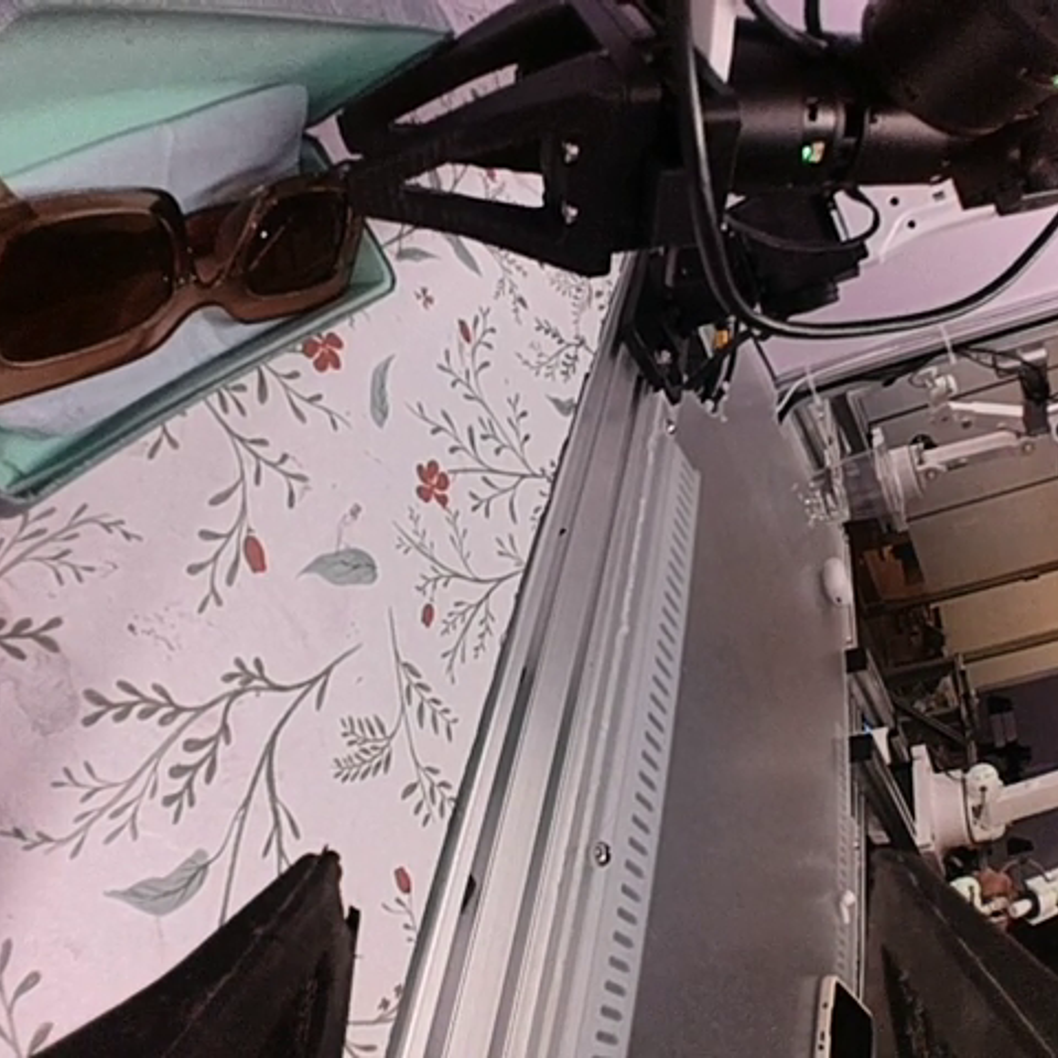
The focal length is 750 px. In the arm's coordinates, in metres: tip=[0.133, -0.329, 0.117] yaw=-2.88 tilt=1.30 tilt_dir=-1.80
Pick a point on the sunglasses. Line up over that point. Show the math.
Sunglasses: pixel (126, 276)
Spot straight below the gripper: (188, 875)
Offset right in the picture ≈ -0.071 m
Offset up in the picture ≈ 0.118 m
Picture right, in the arm's axes = (cos(yaw), sin(yaw)) = (cos(-2.88), sin(-2.88)) = (-0.966, -0.259)
Picture up, in the arm's axes = (-sin(yaw), cos(yaw)) = (0.259, -0.966)
Move = offset right × picture right + offset up × picture up = -0.071 × (-0.966, -0.259) + 0.118 × (0.259, -0.966) = (0.099, -0.096) m
Target = tip + move = (0.133, -0.329) + (0.099, -0.096) = (0.232, -0.425) m
Length of the move = √(0.099² + (-0.096)²) = 0.138 m
Already lined up (within 0.02 m)? 0.138 ≥ 0.02, so no
